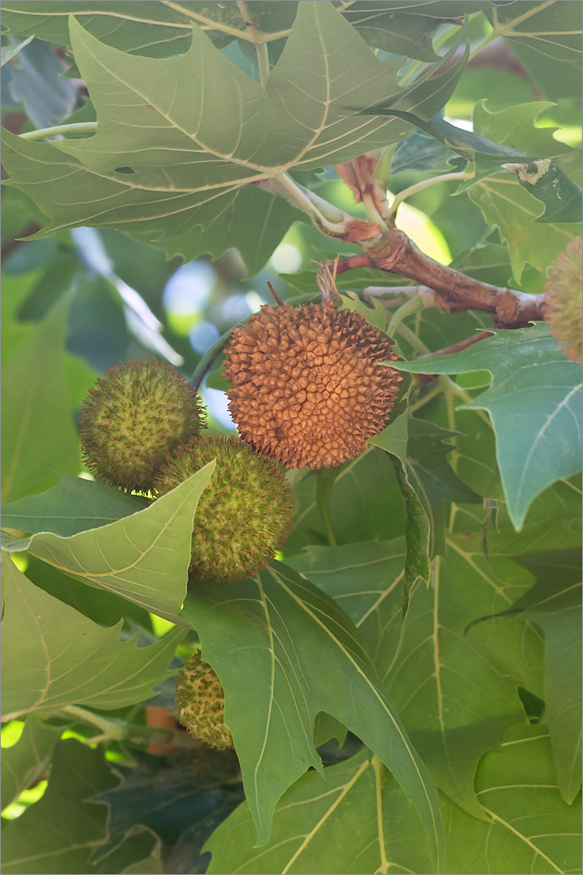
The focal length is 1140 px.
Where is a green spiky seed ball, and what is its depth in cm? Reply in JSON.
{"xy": [231, 507], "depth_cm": 20.0}
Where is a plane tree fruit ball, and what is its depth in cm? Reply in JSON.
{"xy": [309, 383], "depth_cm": 19.6}
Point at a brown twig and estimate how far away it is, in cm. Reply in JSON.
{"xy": [447, 281], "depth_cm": 22.4}
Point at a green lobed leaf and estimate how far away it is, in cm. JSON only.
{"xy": [293, 686], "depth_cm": 19.8}
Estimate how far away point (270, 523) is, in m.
0.204
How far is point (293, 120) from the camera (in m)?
0.197
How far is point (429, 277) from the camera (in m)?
0.223
